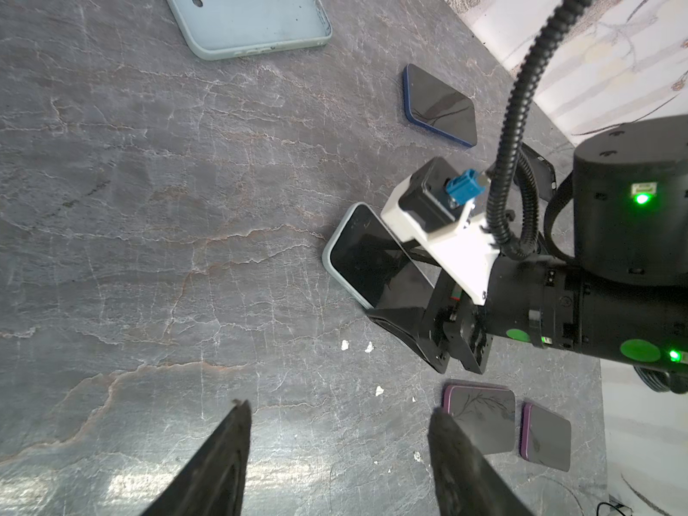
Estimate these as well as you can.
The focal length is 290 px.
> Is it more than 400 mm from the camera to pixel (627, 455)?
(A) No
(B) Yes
B
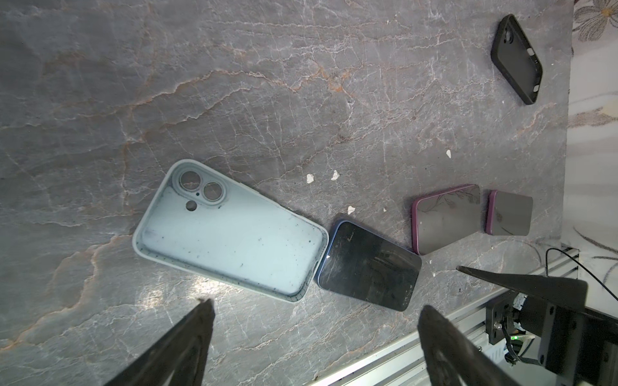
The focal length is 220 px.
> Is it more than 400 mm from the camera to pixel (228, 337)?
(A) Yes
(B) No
B
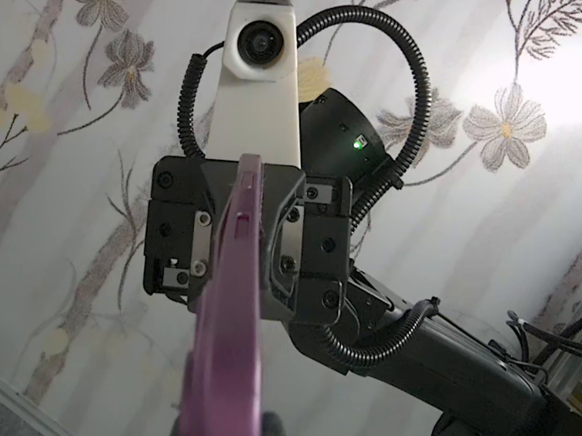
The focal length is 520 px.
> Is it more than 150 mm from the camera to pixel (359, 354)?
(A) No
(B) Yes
B
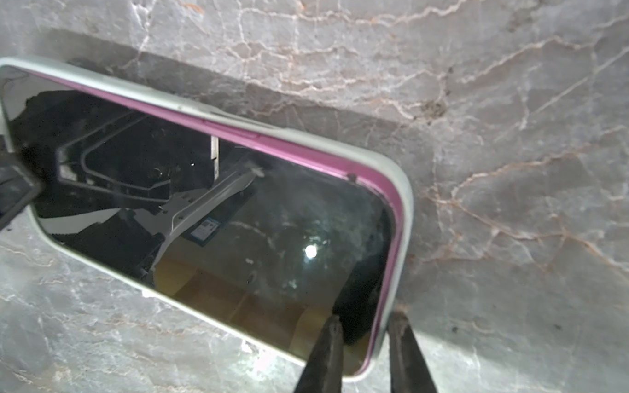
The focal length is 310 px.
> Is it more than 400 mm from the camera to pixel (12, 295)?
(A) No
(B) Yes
A
